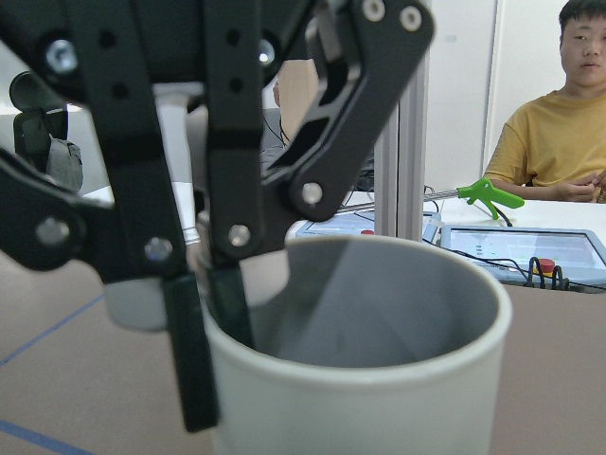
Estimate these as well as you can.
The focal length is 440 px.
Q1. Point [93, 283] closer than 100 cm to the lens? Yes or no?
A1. Yes.

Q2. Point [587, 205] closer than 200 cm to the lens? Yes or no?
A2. Yes.

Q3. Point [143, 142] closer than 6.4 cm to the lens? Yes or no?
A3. No.

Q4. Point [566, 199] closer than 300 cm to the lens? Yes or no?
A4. Yes.

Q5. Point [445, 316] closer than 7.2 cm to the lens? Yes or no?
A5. No.

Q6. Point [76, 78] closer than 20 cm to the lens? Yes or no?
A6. Yes.

